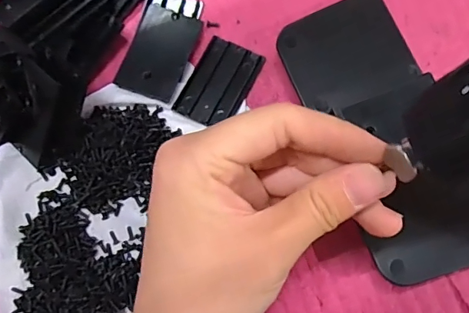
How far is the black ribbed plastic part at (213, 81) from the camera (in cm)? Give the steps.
Opposite edges: (242, 47), (198, 123)
Physical size ≈ 5.2 cm
Size in the image = √((242 − 198)² + (123 − 47)²) = 88 px
Focal length ≈ 470 px
Depth = focal length × physical size / size in the image = 470 × 5.2 / 88 = 27.8 cm
